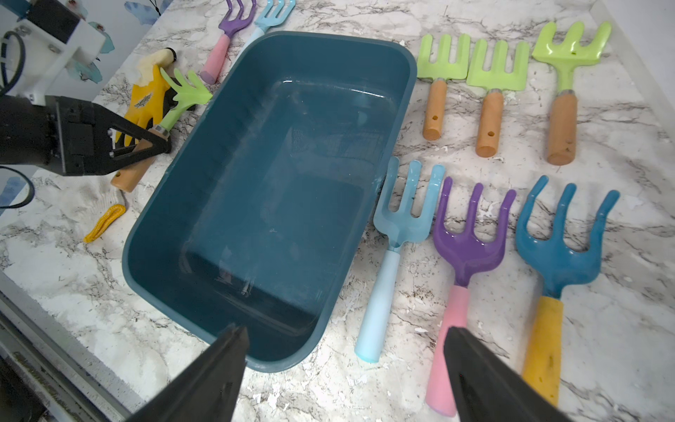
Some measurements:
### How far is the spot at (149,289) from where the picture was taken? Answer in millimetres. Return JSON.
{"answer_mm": 242}

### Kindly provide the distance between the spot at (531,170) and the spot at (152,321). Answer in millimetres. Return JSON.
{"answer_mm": 494}

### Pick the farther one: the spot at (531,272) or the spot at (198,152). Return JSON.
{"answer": "spot at (198,152)"}

